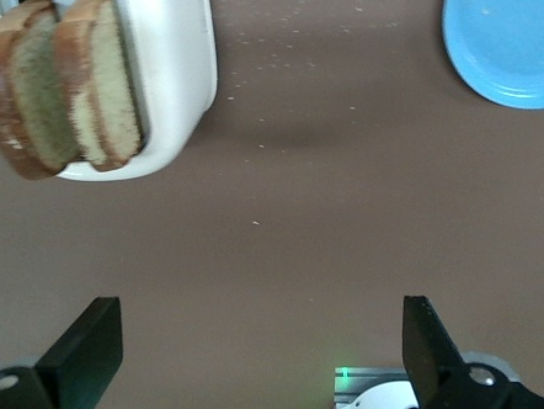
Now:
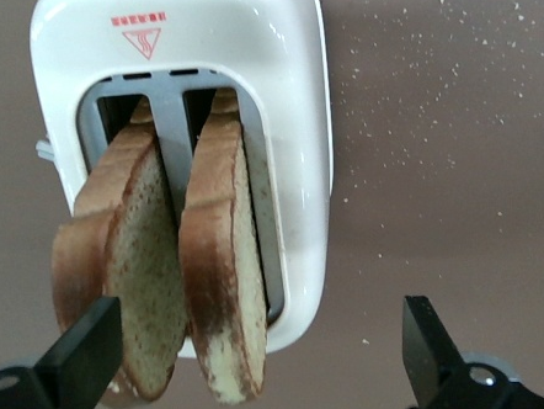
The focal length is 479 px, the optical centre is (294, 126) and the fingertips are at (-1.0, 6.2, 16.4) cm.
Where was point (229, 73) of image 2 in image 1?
out of view
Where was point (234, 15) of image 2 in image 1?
out of view
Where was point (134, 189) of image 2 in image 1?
[34, 26]
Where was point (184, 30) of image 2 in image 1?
out of view
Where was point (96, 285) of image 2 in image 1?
out of view
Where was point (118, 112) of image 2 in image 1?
out of view
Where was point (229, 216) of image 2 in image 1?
[87, 27]
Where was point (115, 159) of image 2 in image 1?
[20, 9]
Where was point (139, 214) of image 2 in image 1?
[38, 45]
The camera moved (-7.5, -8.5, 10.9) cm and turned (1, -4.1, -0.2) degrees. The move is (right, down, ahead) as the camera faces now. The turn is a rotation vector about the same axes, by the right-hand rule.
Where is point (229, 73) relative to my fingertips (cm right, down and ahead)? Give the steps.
Match in image 1: out of view, so can't triangulate
Depth by eye ≈ 20.8 cm
Right of the camera = (x - centre x) × depth / focal length = (229 - 294) × 20.8 / 479 = -2.8 cm
Down from the camera = (y - centre y) × depth / focal length = (73 - 126) × 20.8 / 479 = -2.3 cm
Offset = (right, down, depth) - fingertips = (-2.8, -2.3, 20.8) - (-1.0, 6.2, 16.4) = (-1.8, -8.5, 4.4) cm
Would closing now pinch that exact spot? no
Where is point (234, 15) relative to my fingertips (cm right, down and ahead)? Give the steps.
Match in image 1: out of view, so can't triangulate
Depth by eye ≈ 19.8 cm
Right of the camera = (x - centre x) × depth / focal length = (234 - 294) × 19.8 / 479 = -2.5 cm
Down from the camera = (y - centre y) × depth / focal length = (15 - 126) × 19.8 / 479 = -4.6 cm
Offset = (right, down, depth) - fingertips = (-2.5, -4.6, 19.8) - (-1.0, 6.2, 16.4) = (-1.5, -10.8, 3.4) cm
Would closing now pinch that exact spot? no
